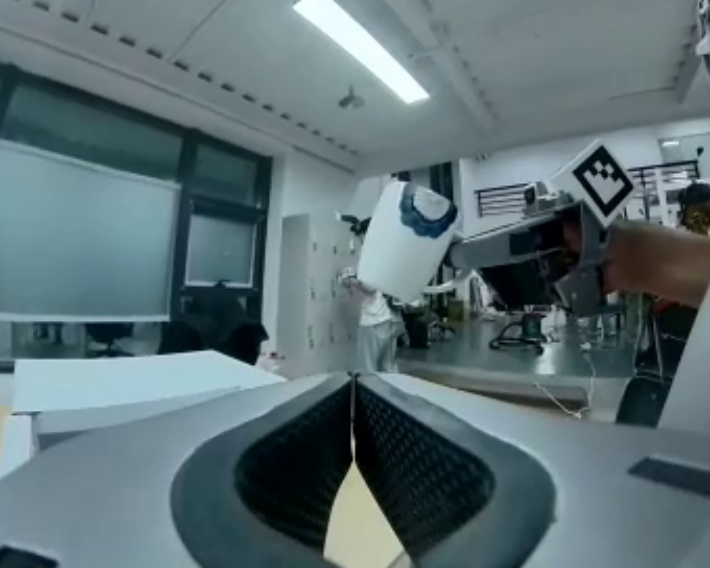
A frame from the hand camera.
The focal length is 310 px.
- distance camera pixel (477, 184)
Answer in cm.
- 562.0 centimetres
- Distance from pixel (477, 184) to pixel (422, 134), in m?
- 2.648 metres
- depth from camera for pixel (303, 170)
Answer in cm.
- 353.3 centimetres
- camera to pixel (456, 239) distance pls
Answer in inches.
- 11.4 inches
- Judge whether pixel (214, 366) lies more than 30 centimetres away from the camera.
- yes
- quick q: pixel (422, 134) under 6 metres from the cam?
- yes
